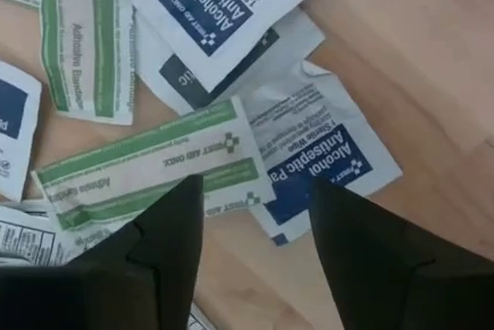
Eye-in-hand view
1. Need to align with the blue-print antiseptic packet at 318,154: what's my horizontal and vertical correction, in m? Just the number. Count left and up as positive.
(-0.020, 0.007)
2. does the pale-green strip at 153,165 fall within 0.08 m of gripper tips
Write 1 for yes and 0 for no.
1
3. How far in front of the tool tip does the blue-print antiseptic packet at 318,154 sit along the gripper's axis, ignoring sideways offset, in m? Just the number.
0.012
